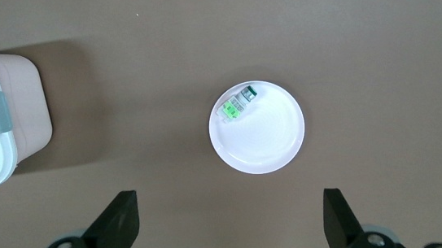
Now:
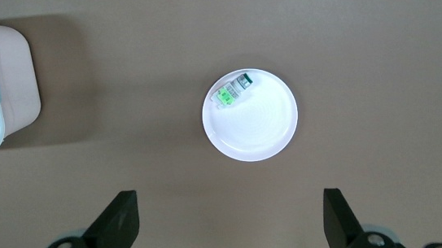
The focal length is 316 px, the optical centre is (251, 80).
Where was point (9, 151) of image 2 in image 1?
[24, 176]
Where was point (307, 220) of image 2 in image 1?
[321, 231]
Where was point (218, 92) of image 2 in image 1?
[223, 106]
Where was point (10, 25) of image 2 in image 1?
[20, 53]
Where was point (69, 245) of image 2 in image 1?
on the gripper
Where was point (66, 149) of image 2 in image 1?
[78, 170]
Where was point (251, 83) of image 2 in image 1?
[255, 95]
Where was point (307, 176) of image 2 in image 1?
[318, 186]
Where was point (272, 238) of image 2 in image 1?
out of view
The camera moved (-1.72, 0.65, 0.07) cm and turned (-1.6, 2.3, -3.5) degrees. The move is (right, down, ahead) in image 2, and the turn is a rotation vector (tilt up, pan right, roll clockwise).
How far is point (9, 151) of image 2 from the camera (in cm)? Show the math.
Match in image 1: (24, 176)
Lens distortion: small
Without the rotation = (24, 176) rotated by (1.6, -2.3, 3.5) degrees = (1, 155)
Shift in x = 1 - 9 = -8 px, too small to triangulate
Depth ~ 64.6 cm
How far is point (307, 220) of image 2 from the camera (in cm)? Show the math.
Match in image 1: (321, 231)
Lens distortion: small
Without the rotation = (321, 231) rotated by (1.6, -2.3, 3.5) degrees = (298, 223)
Shift in x = 298 - 307 = -9 px, too small to triangulate
Depth ~ 66.0 cm
